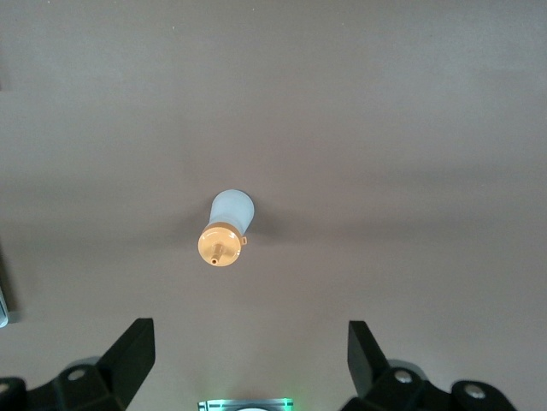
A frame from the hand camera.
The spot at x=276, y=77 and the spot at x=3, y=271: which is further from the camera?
The spot at x=3, y=271.
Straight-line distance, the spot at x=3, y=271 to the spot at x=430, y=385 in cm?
Approx. 72.2 centimeters.
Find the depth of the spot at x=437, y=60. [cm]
Approx. 49.4 centimeters.
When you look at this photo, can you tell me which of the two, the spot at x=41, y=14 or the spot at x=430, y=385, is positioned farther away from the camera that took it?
The spot at x=41, y=14.
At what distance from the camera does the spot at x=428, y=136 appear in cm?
Approx. 52.7 centimeters.
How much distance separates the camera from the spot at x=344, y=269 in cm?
Approx. 59.4 centimeters.
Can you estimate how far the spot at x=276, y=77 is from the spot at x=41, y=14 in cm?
Approx. 34.7 centimeters.
